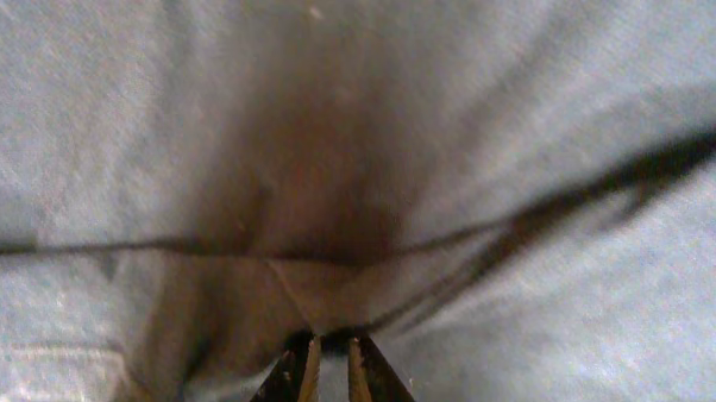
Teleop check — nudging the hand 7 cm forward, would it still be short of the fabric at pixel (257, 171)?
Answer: no
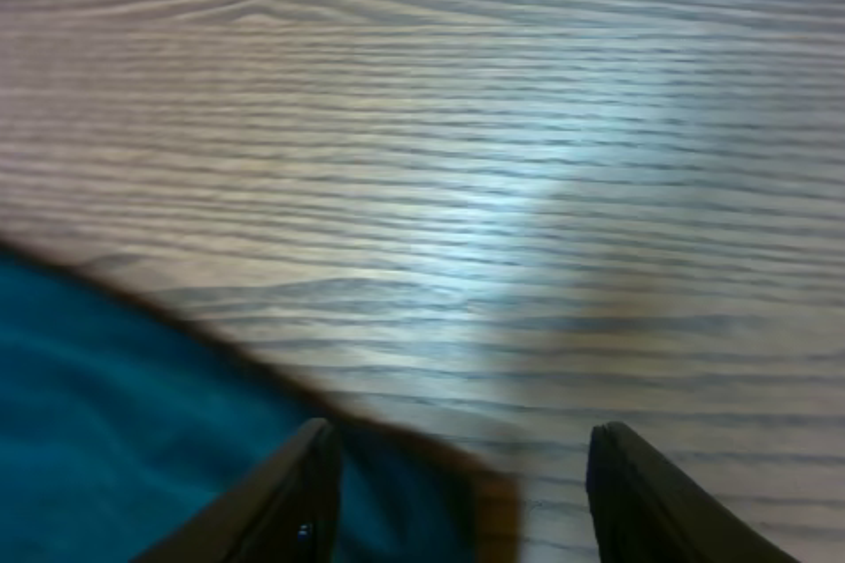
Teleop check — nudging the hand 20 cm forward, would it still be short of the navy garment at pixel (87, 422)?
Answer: no
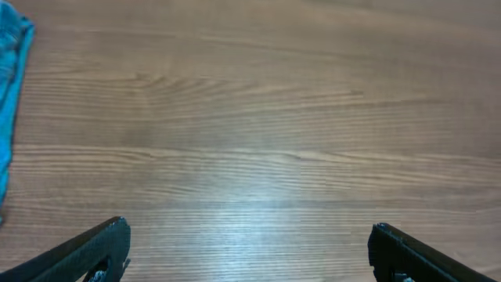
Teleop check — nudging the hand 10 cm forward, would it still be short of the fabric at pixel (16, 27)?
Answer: yes
